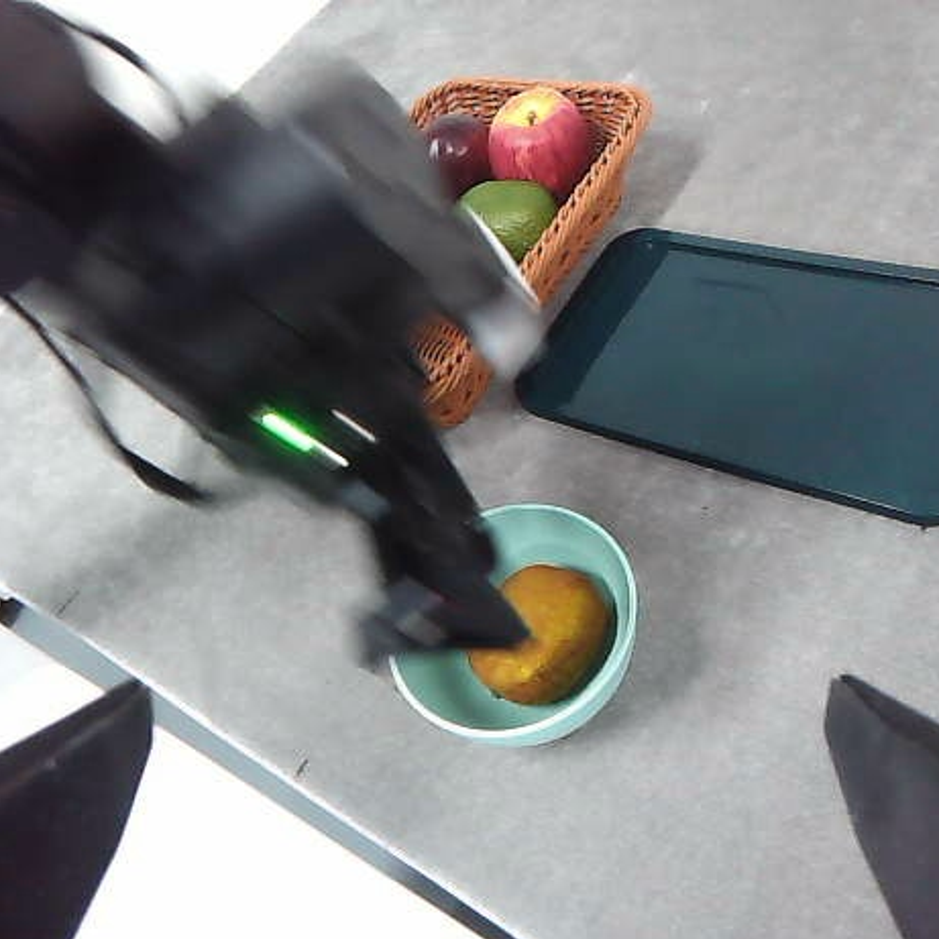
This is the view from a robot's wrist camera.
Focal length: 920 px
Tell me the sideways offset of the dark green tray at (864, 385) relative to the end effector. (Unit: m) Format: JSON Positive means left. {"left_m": -0.202}
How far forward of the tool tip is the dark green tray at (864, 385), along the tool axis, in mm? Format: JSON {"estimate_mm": 378}
